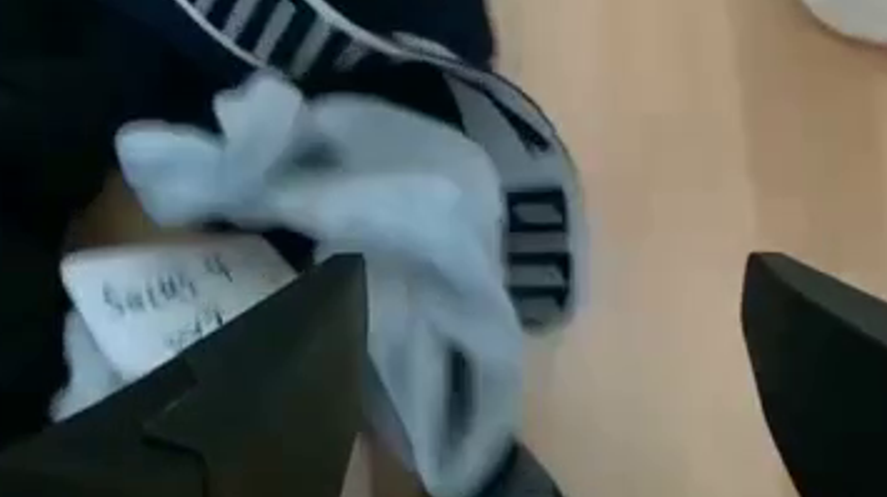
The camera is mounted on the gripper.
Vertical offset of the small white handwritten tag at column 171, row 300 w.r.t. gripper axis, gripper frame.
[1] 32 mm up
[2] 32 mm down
2
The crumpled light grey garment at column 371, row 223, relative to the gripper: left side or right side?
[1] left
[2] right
1
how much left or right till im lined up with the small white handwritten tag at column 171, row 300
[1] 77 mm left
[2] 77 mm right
1
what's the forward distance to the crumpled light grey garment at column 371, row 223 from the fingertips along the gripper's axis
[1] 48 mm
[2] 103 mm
1
